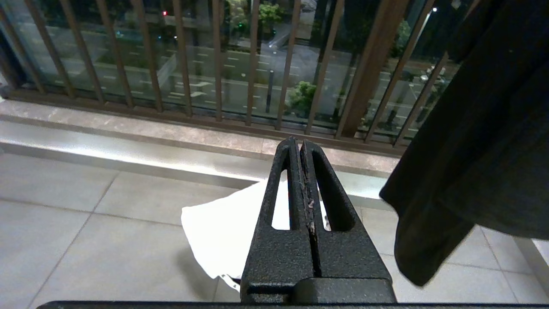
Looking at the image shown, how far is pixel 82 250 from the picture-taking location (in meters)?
1.064

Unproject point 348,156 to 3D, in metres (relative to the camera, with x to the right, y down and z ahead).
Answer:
(0.298, 0.005, 1.181)

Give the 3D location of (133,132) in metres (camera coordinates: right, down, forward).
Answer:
(-0.598, -0.097, 1.153)

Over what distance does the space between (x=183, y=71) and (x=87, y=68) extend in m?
0.379

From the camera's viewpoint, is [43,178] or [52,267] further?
[43,178]

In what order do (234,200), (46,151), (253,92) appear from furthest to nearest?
(46,151) > (253,92) > (234,200)

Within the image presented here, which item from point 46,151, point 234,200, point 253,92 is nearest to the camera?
point 234,200

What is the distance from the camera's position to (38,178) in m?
1.262

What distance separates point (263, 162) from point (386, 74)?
0.604m

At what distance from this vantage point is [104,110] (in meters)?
1.185

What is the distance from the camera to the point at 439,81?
38.47 inches

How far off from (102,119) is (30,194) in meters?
0.462

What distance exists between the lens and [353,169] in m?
1.153

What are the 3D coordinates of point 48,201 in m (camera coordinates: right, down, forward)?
(-0.988, 0.197, 1.187)

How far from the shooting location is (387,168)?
1158 millimetres

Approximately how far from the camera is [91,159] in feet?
4.299

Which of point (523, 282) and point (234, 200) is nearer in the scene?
point (234, 200)

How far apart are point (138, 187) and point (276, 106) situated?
2.449ft

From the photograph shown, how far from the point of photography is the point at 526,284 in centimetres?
116.5

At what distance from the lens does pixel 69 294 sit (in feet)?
3.145

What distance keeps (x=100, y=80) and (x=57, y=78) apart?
0.686ft

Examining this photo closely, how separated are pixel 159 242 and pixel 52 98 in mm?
764
